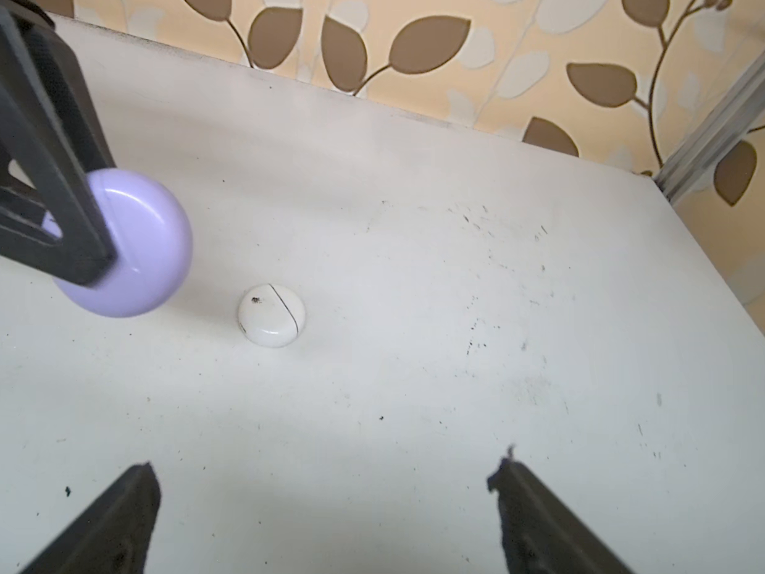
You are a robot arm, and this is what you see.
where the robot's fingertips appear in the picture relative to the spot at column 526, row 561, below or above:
Above.
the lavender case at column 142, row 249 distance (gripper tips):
9.1 cm.
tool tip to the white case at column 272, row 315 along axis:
19.0 cm.
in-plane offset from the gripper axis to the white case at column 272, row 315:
Left: 3.7 cm; down: 8.9 cm.
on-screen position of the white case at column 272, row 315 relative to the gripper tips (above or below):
Above.
